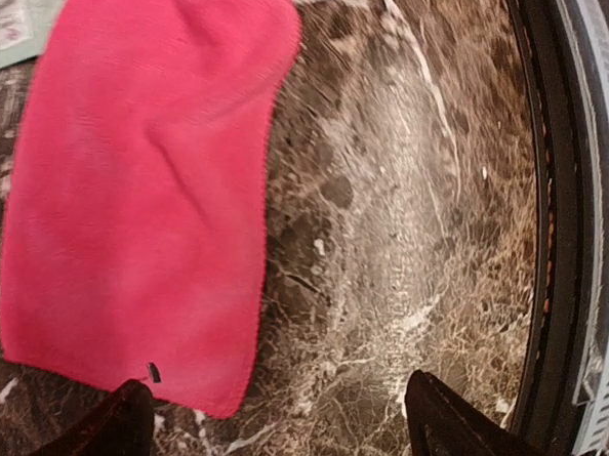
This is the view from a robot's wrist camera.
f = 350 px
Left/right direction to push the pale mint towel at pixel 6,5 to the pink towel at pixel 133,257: right.
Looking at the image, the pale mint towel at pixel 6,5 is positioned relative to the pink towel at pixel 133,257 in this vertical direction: up.
